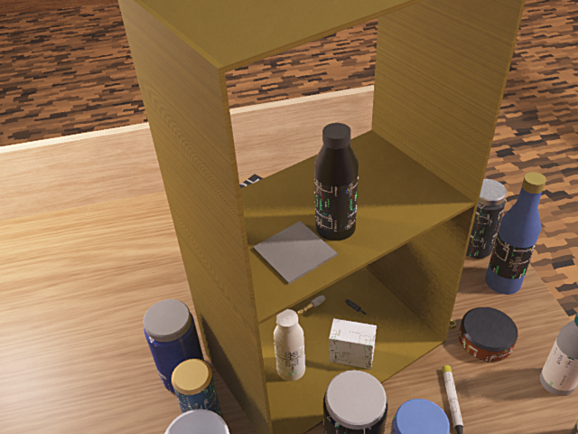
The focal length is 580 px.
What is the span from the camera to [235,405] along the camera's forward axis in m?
0.867

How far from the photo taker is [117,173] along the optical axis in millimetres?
1188

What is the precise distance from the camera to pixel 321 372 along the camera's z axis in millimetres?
896

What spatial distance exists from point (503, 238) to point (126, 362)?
0.637m

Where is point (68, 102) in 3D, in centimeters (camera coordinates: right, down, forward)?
(-104.3, -54.0, 271.1)

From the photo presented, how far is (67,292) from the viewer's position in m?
1.046

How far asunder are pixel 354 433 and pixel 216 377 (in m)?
0.269

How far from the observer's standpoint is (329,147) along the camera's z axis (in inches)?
24.24

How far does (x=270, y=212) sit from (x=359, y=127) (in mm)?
580

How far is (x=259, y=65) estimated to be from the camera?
2.882 metres

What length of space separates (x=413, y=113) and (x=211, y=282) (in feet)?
1.113

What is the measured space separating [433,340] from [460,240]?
22.1cm

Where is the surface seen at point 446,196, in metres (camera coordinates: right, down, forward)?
(0.200, -0.026, 0.739)

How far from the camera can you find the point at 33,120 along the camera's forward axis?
2609 millimetres

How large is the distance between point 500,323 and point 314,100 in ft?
1.831

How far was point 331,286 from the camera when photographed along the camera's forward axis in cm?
102.3

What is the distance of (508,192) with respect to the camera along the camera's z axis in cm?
210.1

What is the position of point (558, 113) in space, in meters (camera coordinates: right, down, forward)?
(1.128, -0.433, 2.450)
